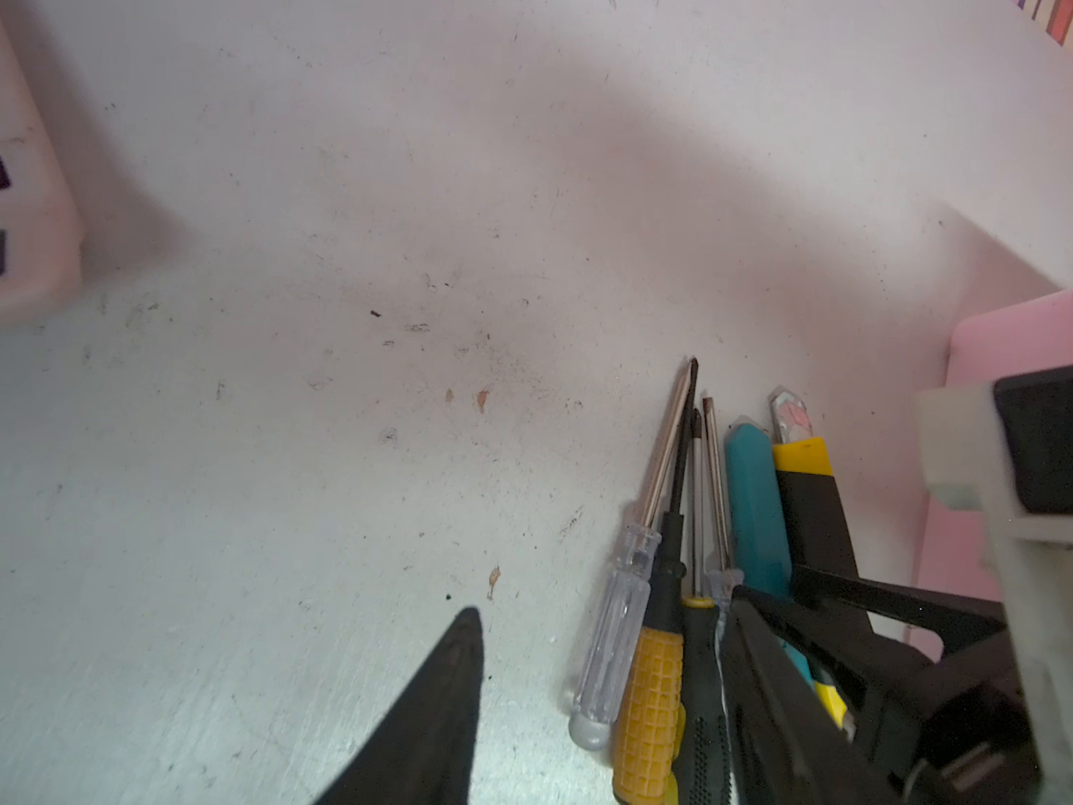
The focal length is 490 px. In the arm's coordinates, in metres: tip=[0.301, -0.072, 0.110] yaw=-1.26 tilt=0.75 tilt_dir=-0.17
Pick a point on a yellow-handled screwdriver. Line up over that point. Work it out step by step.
Yellow-handled screwdriver: pixel (647, 726)
Where the gripper would land: (488, 551)
Error right in the image ~ 0.055 m
Error up in the image ~ -0.058 m
Image right, in the arm's axes = (cos(yaw), sin(yaw)) = (cos(-1.26), sin(-1.26)) = (0.306, -0.952)
Image up, in the arm's axes = (-sin(yaw), cos(yaw)) = (0.952, 0.306)
Move = error right * image right + error up * image up = 0.055 * (0.306, -0.952) + (-0.058) * (0.952, 0.306) = (-0.038, -0.070) m
Goal = tip + move = (0.301, -0.072) + (-0.038, -0.070) = (0.263, -0.142) m
Length of the move = sqrt((-0.038)**2 + (-0.070)**2) = 0.080 m
Already lined up (within 0.02 m)? 0.080 >= 0.02, so no
